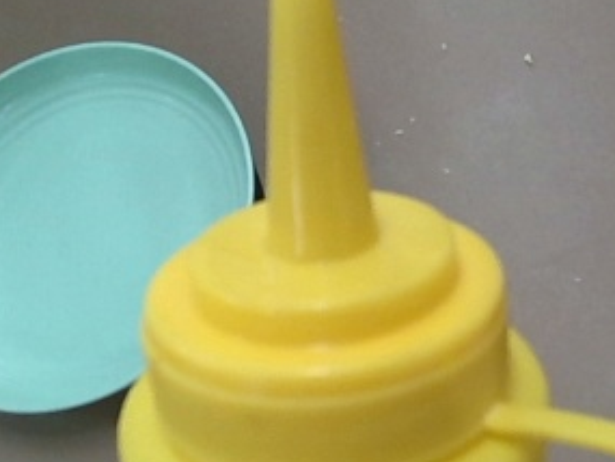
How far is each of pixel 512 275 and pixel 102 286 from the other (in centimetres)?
20.7

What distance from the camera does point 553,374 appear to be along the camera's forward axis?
1.205 ft

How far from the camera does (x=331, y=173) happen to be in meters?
0.086

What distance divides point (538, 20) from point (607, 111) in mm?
66

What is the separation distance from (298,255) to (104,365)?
35.1cm

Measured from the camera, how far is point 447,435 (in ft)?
0.285

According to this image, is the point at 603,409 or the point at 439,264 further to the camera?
the point at 603,409

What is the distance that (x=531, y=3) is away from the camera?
0.439 metres

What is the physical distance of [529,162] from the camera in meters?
0.406

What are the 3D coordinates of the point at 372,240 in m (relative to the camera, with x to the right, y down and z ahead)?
(0.007, 0.001, 0.089)

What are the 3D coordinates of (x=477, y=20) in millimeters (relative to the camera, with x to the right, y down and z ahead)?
(93, -114, 444)

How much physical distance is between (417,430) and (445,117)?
35.8 centimetres

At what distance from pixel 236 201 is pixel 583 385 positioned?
19.2 centimetres

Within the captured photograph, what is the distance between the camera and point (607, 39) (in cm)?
41.8

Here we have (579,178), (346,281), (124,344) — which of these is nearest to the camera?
(346,281)

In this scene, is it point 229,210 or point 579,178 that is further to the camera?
point 229,210

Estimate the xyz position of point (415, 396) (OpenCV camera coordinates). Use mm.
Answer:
(11, 17, 84)

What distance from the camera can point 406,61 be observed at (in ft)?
1.468

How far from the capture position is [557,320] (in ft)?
1.230

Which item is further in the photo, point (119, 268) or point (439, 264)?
point (119, 268)

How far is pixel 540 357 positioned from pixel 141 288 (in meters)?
0.201

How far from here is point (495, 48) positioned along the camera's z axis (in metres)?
0.435

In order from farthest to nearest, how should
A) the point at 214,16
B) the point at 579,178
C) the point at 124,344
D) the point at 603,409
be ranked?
the point at 214,16 > the point at 124,344 > the point at 579,178 > the point at 603,409
